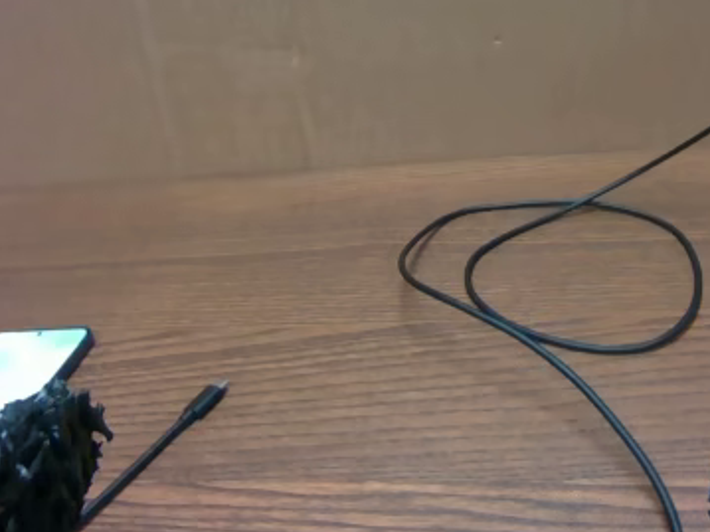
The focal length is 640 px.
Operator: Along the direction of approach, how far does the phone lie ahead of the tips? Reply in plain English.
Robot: The approach depth from the fingertips to the phone is about 25.0 centimetres.
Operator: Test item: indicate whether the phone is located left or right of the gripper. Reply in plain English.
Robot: In this image, the phone sits on the gripper's left.
